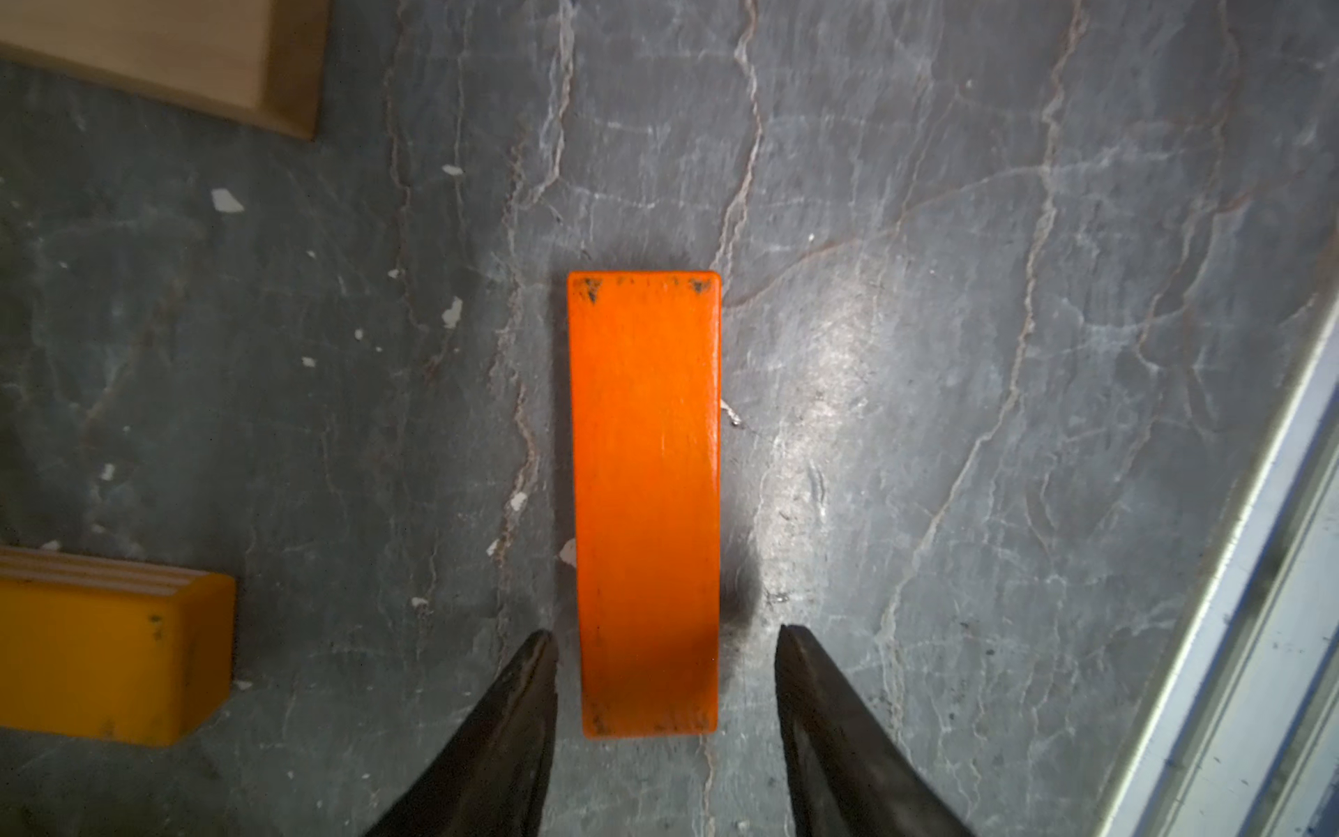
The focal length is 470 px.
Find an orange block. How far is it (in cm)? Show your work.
Location: (644, 321)
Opposite edges: (644, 272), (644, 735)
Size in pixels = 735 - 272 = 463 px
Real size ≈ 8.7 cm
Depth = focal length * real size / size in pixels = 470 * 8.7 / 463 = 8.8 cm
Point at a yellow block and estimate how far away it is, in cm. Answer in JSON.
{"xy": [114, 632], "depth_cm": 8.8}
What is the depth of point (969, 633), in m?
0.114
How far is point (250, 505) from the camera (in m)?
0.100
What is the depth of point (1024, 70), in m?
0.097
